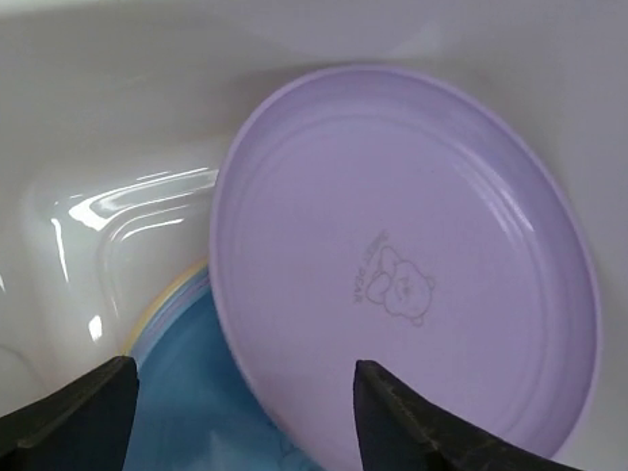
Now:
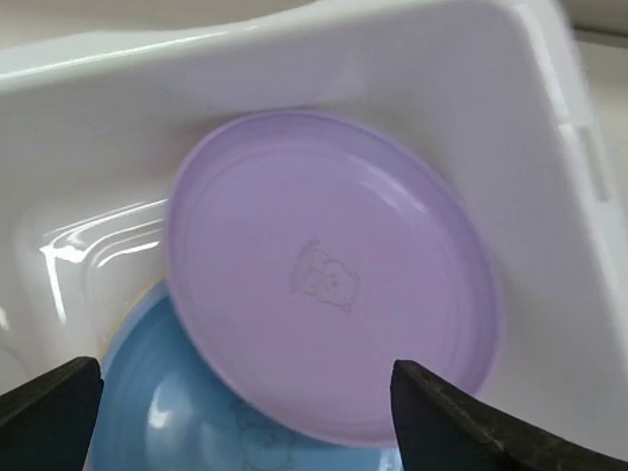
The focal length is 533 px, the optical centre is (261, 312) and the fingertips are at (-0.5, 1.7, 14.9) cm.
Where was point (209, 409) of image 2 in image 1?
[246, 426]
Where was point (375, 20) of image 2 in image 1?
out of view
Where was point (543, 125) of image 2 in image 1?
out of view
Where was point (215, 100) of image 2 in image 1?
[287, 46]
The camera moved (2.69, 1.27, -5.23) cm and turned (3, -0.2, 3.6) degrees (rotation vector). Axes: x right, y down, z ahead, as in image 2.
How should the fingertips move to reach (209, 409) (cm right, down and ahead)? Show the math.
Same point in image 1: (246, 426)
Lens distortion: small
Without the rotation = (246, 426) rotated by (-3, 0.2, -3.6) degrees = (256, 456)
Shift in x = 256 - 209 = 47 px
Pixels from centre = 256 - 261 = -5 px
Depth = (focal length * move right - pixels from centre * move ahead) / shift = (533 * 2.69 - (-5) * (-5.23)) / 47 = (1433.77 - 26.15) / 47 = 1407.62 / 47 = 29.9 cm
Right of the camera = (x - centre x) * depth / focal length = (209 - 261) * 29.9 / 533 = -2.9 cm
Down from the camera = (y - centre y) * depth / focal length = (409 - 312) * 29.9 / 533 = 5.4 cm
From the fingertips = (right, down, depth) - fingertips = (-2.9, 5.4, 29.9) - (-0.5, 1.7, 14.9) = (-2.4, 3.7, 15.0) cm
Would the fingertips close on that exact spot? no
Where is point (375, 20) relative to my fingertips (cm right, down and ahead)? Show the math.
Same point in image 1: out of view, so can't triangulate
Depth by eye ≈ 23.8 cm
Right of the camera ≈ 5.1 cm
Down from the camera ≈ -13.2 cm
From the fingertips = (right, down, depth) - fingertips = (5.1, -13.2, 23.8) - (-0.5, 1.7, 14.9) = (5.6, -14.9, 8.9) cm
Would the fingertips close on that exact spot? no
